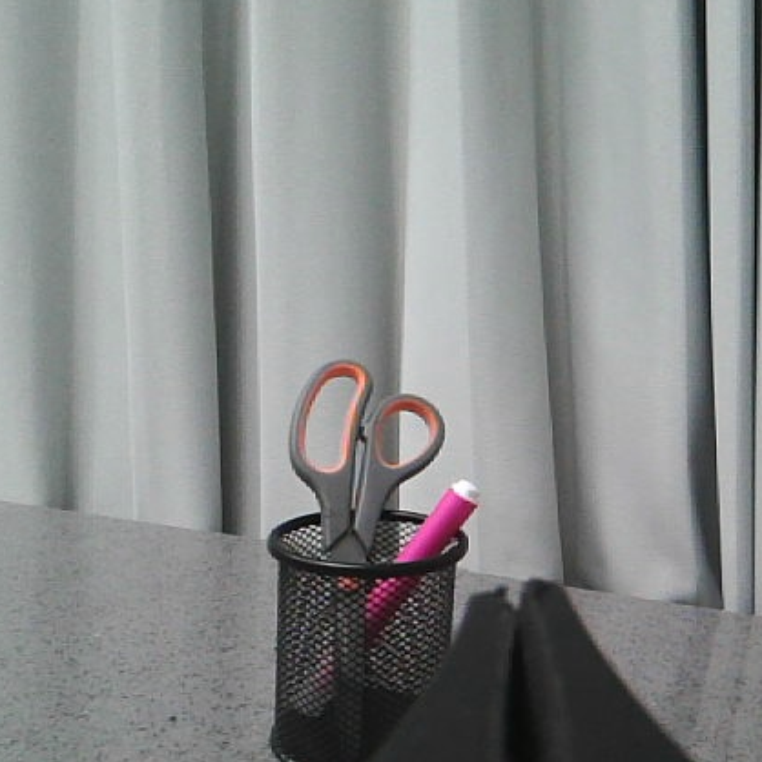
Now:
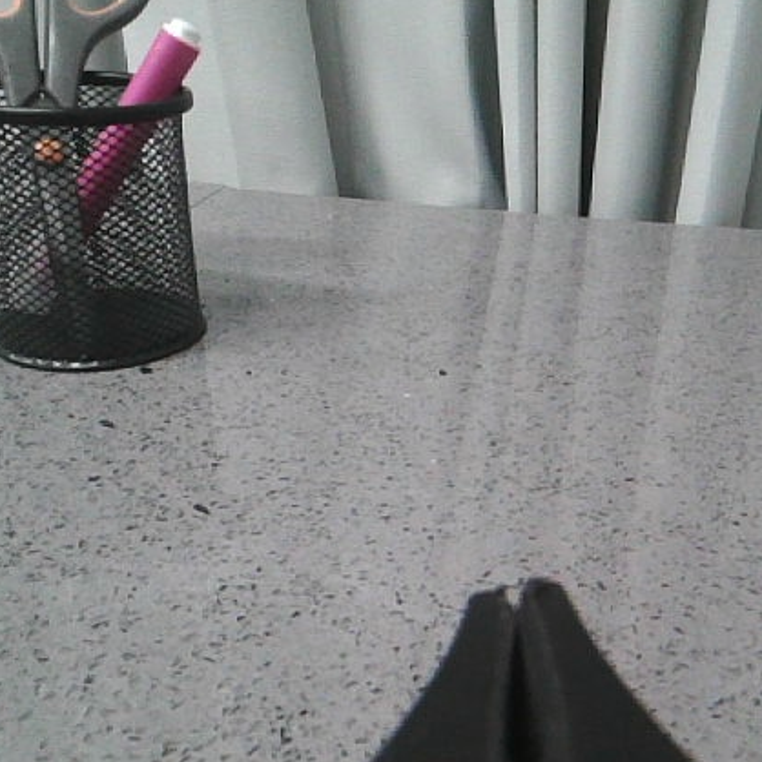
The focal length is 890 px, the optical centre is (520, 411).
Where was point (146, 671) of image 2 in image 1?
out of view
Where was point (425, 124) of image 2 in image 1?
[647, 522]
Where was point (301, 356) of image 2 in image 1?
out of view
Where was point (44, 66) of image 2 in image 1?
[355, 509]
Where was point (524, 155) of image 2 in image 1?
[740, 557]
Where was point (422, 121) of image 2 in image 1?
[644, 518]
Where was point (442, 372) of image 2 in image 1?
out of view
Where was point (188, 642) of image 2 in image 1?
out of view
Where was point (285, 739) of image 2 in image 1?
out of view
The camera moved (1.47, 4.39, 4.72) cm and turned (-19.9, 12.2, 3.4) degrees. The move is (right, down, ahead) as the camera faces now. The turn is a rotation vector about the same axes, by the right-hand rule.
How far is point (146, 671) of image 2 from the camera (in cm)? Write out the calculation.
In image 1: out of view, so can't triangulate
Estimated depth: about 20.8 cm
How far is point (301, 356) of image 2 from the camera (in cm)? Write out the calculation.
In image 1: out of view, so can't triangulate
Estimated depth: about 36.7 cm
